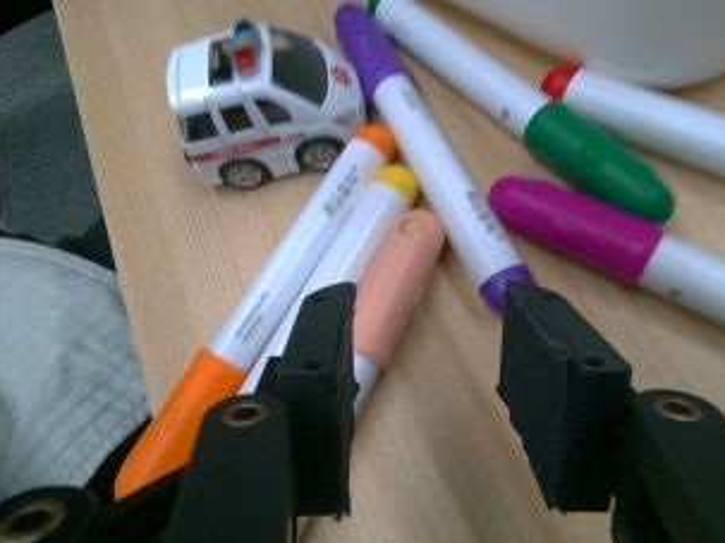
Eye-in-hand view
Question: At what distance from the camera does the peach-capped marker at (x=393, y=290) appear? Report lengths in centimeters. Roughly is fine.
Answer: Roughly 15 cm.

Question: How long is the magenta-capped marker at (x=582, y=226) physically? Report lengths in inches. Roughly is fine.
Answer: It's 2 in long.

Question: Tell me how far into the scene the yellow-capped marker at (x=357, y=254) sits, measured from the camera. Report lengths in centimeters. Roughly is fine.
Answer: Roughly 15 cm.

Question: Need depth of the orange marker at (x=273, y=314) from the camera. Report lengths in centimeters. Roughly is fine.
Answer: I'd say 15 cm.

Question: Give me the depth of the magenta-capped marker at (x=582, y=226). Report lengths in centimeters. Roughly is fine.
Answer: Its depth is about 14 cm.

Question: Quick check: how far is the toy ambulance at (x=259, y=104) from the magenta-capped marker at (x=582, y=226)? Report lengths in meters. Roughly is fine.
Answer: Best guess: 0.10 m.

